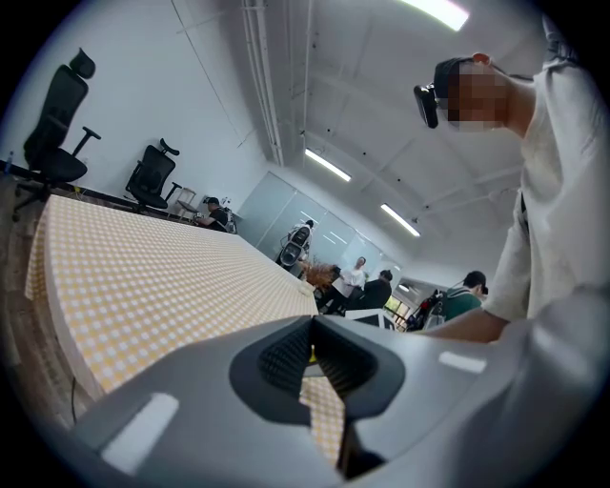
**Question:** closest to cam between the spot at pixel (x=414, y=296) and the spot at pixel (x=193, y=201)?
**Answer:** The spot at pixel (x=193, y=201).

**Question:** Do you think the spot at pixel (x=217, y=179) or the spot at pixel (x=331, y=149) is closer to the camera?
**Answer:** The spot at pixel (x=217, y=179).

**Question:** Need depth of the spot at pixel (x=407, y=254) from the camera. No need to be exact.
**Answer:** 4.1 m.

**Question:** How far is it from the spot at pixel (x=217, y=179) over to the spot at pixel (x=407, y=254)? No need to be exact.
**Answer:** 5.6 m.

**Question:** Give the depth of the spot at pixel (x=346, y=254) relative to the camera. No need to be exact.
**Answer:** 3.9 m.

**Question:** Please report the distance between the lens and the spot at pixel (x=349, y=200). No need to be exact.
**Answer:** 4.0 m.

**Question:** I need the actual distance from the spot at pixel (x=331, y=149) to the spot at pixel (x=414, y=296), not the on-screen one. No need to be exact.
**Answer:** 6.5 m.

